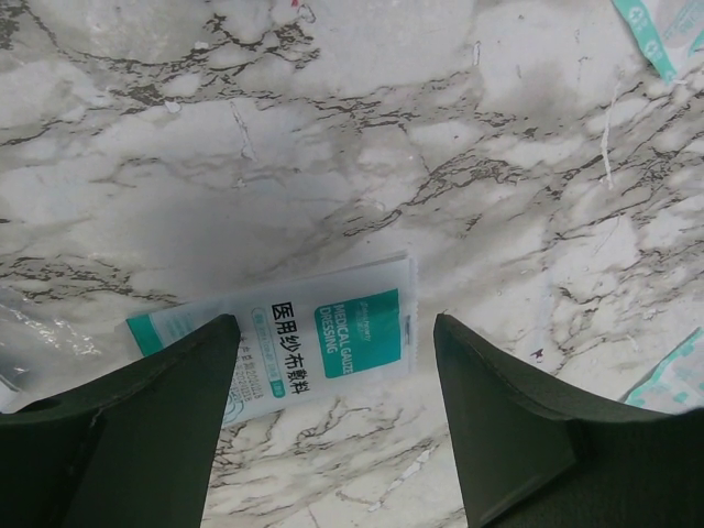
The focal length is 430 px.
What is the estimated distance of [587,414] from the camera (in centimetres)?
6.6

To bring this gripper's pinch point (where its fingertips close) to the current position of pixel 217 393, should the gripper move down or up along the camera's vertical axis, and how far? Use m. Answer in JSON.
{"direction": "down", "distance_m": 0.018}

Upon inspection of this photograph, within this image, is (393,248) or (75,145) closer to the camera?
(75,145)

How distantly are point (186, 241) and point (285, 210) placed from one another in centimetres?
3.2

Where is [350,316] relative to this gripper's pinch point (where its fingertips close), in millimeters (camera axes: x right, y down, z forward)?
(5, -1, 16)

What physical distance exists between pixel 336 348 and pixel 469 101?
0.101 metres

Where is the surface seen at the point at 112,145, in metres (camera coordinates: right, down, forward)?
(-0.067, -0.034, 0.117)

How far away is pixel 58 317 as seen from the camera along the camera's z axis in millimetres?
136

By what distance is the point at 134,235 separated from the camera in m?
0.130

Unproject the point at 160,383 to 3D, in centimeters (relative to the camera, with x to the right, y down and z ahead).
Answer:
(-4.1, 2.4, 9.0)

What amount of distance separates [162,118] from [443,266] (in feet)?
0.351

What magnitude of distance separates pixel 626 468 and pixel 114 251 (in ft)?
0.446

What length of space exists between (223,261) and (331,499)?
0.145 metres

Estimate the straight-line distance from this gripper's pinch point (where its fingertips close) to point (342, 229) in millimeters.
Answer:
33

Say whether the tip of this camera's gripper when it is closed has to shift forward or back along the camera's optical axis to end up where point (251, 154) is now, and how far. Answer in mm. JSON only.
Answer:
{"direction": "back", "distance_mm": 21}

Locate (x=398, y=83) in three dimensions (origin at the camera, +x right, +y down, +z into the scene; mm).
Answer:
(13, -56, 129)

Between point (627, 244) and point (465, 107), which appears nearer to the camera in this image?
point (465, 107)

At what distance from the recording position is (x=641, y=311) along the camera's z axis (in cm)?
20.9

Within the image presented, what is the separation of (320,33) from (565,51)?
80mm

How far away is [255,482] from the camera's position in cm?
19.6

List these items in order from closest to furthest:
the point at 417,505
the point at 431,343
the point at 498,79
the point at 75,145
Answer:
the point at 75,145 → the point at 498,79 → the point at 431,343 → the point at 417,505

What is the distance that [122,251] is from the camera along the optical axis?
0.431ft

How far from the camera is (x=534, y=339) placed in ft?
0.650

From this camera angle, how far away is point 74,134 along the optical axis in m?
0.114

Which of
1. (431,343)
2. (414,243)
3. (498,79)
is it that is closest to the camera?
(498,79)

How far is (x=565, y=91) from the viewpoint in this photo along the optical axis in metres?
0.144
